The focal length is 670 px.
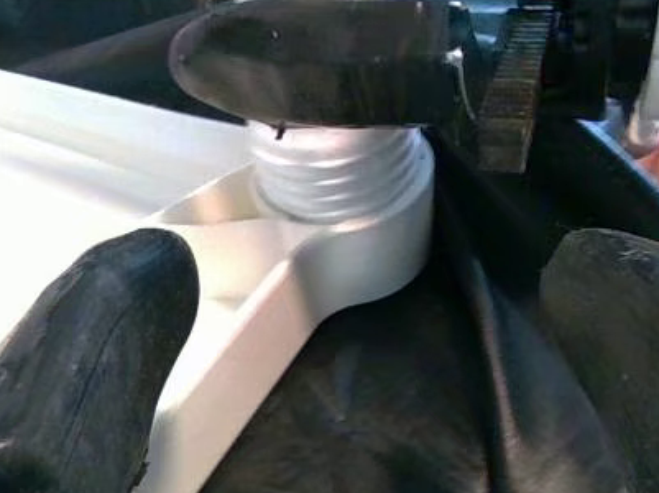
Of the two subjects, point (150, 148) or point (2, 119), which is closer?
point (150, 148)

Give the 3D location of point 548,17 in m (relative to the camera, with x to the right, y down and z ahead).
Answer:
(0.039, -0.041, 0.119)

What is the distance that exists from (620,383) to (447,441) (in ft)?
0.254

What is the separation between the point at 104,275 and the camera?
0.078 m

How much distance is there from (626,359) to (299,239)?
10.2cm

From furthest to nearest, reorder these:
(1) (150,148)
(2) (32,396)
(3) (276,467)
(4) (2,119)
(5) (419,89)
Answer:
(4) (2,119) → (1) (150,148) → (3) (276,467) → (5) (419,89) → (2) (32,396)

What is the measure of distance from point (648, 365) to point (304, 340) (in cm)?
11.2

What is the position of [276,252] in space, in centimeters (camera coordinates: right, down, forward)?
(-1.4, 0.2, 18.0)

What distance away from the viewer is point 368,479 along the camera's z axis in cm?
15.3

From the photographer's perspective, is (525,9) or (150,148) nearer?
(525,9)

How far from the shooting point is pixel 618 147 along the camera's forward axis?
162mm

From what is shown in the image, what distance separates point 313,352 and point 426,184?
0.175 ft

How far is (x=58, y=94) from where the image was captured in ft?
0.796

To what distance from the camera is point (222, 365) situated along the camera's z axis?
0.493ft

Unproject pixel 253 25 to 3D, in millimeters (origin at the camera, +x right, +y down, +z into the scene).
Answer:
(-13, -39, 117)

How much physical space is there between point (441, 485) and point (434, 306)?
4.9 cm

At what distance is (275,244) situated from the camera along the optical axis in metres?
0.180

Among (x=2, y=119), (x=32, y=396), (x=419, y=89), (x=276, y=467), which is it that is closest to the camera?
(x=32, y=396)

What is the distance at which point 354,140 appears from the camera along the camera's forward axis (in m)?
0.155

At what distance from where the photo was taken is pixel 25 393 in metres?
0.061

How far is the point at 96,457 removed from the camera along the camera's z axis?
0.067 m

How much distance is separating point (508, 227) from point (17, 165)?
18.7 centimetres

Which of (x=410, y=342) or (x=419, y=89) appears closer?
(x=419, y=89)
